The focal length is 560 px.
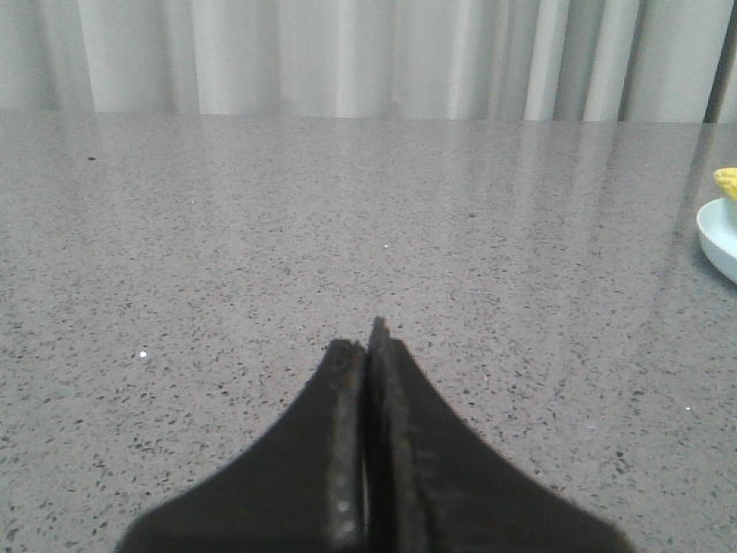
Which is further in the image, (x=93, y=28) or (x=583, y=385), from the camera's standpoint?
(x=93, y=28)

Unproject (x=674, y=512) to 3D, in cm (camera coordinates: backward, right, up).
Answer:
(-18.4, 9.8, -8.4)

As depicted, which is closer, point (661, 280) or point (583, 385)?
point (583, 385)

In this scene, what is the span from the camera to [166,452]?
0.667 feet

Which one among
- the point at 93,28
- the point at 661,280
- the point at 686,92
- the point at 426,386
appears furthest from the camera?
the point at 686,92

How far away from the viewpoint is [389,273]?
1.086ft

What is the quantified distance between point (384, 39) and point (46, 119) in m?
0.418

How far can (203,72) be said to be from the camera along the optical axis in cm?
69.7

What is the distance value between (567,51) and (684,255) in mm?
441

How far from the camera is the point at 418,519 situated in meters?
0.066

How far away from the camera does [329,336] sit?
0.271 m

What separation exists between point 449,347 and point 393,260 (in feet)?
0.308

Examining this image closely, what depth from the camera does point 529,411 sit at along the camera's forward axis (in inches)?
8.89

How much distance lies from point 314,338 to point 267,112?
20.70 inches

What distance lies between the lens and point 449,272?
1.096 feet

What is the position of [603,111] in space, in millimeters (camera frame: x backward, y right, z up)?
(-731, 302, 180)

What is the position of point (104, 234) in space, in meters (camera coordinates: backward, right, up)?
(-0.376, -0.175, 0.011)

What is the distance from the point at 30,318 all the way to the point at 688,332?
1.063ft

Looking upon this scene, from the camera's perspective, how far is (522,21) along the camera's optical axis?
0.694m

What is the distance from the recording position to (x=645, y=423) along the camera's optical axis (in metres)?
0.221

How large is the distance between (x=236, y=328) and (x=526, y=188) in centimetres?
29.7

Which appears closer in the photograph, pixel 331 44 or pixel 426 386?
pixel 426 386

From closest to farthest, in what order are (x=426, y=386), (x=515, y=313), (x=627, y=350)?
(x=426, y=386), (x=627, y=350), (x=515, y=313)
